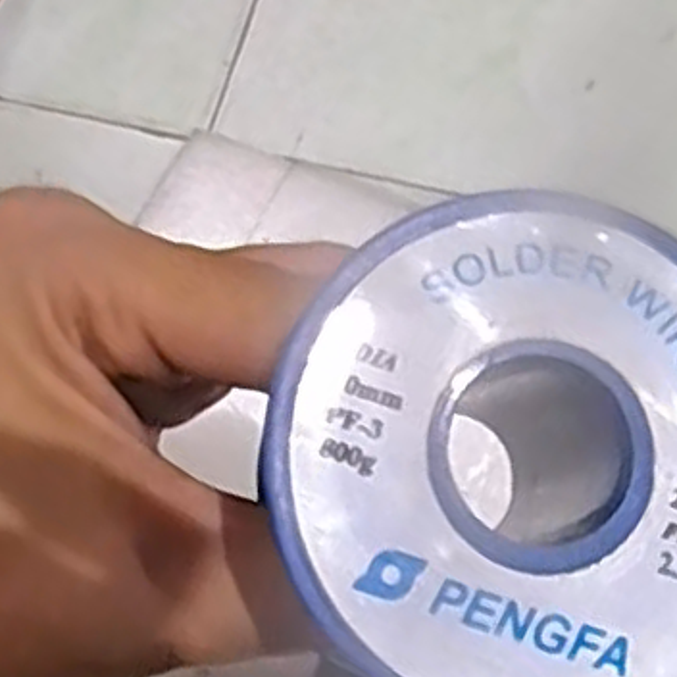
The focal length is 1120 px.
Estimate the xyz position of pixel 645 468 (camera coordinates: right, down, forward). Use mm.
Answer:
(37, 15, 136)

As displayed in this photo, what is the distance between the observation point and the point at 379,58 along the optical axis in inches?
29.00

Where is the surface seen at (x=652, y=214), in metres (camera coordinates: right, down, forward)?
(0.193, -0.077, 0.682)

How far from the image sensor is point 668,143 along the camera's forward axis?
0.698m

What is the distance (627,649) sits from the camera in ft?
0.434

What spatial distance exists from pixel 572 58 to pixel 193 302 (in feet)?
2.051

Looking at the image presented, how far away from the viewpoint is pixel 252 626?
16.0 centimetres

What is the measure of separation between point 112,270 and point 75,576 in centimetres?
4.2

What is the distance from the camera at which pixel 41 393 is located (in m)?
0.158

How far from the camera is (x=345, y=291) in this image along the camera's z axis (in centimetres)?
13.7

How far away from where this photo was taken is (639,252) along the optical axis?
0.461 feet

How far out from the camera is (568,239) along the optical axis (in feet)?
0.461

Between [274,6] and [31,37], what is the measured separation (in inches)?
6.63

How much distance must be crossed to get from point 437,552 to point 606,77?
64.3 centimetres

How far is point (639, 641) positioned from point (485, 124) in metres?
0.619

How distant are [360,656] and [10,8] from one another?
2.377 feet

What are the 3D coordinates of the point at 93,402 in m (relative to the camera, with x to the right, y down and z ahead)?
(-0.035, 0.009, 0.160)

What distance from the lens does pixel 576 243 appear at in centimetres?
14.1
